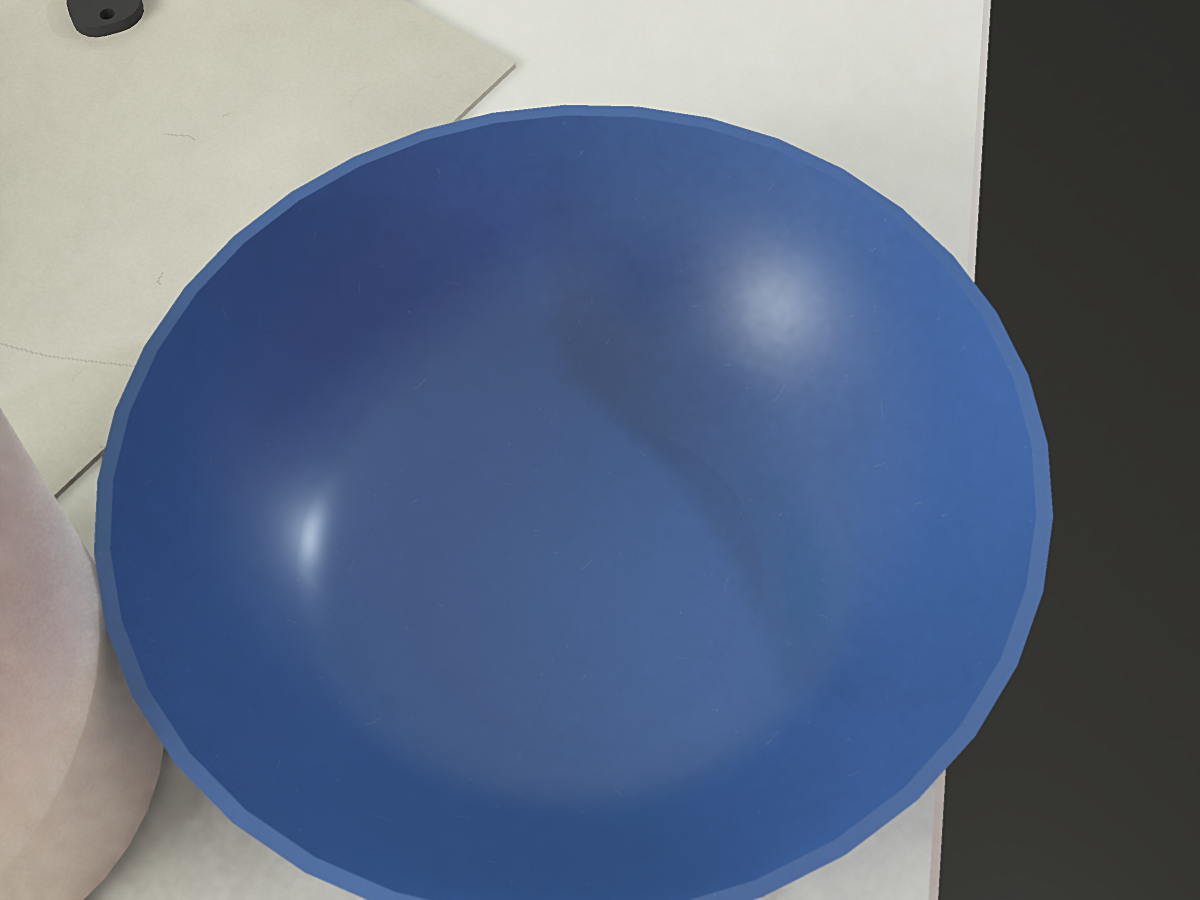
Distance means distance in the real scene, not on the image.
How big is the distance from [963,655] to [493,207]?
0.142m

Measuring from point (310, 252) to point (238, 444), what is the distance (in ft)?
0.143

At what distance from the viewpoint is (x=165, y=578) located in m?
0.338

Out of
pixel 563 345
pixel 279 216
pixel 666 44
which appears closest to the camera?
pixel 279 216

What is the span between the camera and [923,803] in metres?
0.346

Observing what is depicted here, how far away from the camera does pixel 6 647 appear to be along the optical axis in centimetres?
28.0

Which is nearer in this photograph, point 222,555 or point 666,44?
point 222,555

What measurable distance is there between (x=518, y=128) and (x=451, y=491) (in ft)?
0.258

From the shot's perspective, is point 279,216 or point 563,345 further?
point 563,345

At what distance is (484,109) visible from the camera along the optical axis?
1.458ft

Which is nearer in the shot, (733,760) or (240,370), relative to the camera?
(733,760)

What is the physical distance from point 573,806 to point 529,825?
0.010 meters

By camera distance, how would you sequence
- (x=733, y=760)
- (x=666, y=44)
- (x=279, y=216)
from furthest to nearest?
(x=666, y=44)
(x=279, y=216)
(x=733, y=760)

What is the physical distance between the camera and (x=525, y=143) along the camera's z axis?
0.380 m

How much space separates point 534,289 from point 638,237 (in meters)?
0.026

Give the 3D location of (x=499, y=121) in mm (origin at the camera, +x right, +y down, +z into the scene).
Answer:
(-21, -70, 377)

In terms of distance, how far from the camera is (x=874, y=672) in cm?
34.1

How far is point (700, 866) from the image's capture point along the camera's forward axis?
1.022ft

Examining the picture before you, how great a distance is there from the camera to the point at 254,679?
1.118 feet

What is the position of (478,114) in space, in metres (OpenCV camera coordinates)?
(-0.030, -0.084, 0.444)

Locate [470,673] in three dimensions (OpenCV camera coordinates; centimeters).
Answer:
(-2.6, 4.5, 36.0)

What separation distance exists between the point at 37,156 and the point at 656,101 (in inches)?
6.07

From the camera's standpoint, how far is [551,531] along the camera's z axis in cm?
37.6
